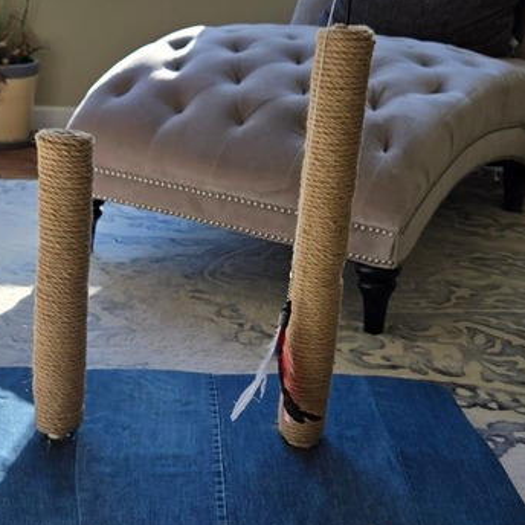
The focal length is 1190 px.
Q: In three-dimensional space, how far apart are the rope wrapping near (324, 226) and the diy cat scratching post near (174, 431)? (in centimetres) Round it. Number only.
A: 41
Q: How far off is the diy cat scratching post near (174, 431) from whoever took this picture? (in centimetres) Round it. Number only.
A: 192
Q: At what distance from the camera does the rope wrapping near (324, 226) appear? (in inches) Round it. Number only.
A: 70
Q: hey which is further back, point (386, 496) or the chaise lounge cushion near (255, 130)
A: chaise lounge cushion near (255, 130)
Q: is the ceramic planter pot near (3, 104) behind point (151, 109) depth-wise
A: yes
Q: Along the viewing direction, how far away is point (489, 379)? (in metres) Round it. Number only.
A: 2.25
